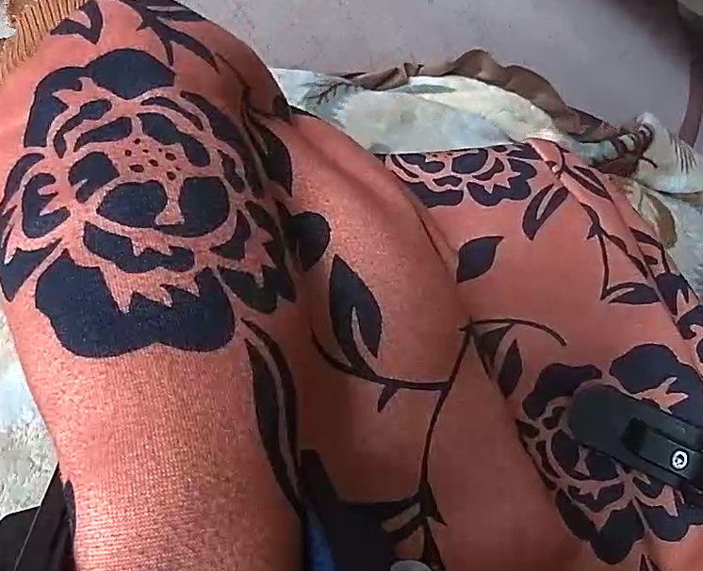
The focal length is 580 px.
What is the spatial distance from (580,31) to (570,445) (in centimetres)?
48.5

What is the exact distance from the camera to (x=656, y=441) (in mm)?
148

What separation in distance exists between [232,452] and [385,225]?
0.085 meters

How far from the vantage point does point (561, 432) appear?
165 mm

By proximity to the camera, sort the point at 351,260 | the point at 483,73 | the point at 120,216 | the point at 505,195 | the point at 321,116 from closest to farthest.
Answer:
the point at 120,216 → the point at 351,260 → the point at 505,195 → the point at 321,116 → the point at 483,73

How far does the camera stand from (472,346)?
158 millimetres

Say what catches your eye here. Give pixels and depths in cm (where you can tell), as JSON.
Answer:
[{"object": "ribbed cuff", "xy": [38, 3]}, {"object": "orange garment", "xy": [174, 297], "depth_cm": 9.8}]

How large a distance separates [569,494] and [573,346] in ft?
0.156

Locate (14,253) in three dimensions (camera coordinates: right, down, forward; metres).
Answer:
(-0.068, -0.007, 0.104)

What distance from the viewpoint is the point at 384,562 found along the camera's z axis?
0.086 metres

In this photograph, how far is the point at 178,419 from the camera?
0.089 m

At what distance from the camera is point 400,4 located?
42.8 centimetres

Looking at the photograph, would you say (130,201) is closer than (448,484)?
Yes

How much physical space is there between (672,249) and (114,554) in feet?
1.884

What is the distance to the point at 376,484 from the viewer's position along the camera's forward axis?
0.414 feet

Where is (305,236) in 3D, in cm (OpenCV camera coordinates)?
(-1.1, -1.2, 14.4)

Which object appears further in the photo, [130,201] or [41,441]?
[41,441]

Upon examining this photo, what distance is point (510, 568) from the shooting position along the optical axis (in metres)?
0.131
